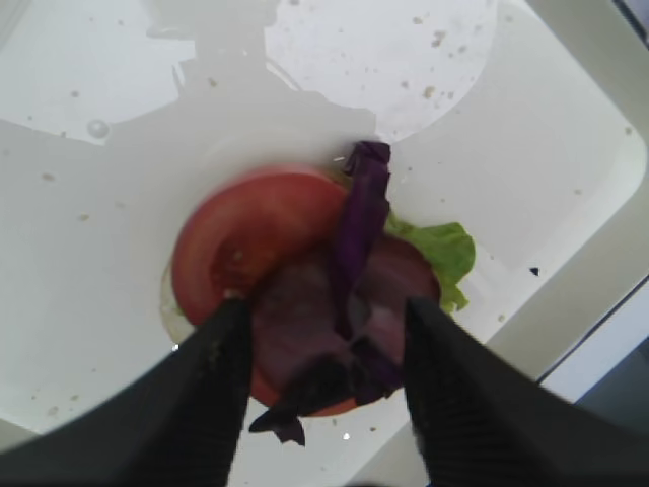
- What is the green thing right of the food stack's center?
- A piece of lettuce
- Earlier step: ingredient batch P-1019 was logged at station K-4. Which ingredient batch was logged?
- P-1019
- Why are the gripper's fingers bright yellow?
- They aren't yellow; they're black
- Which is closer to the camera if you compare pixel (501, 153) and pixel (491, 332)?
- Measured from the camera, the closer of pixel (501, 153) and pixel (491, 332) is pixel (501, 153).
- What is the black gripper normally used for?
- Grasping and moving things
- Of pixel (491, 461) and pixel (278, 372), which lies nearer to the camera?
- Looking at pixel (491, 461) and pixel (278, 372), the camera sits closer to pixel (491, 461).
- From the camera, how far is the cabbage seen at (355, 255), in inches?
- Judging by eye, the cabbage seen at (355, 255) is 5.5 inches from the camera.
- What's the depth of the tomato slices seen at (248, 238) in this frame, in inches?
- The camera sees the tomato slices seen at (248, 238) at a depth of 5.6 inches.
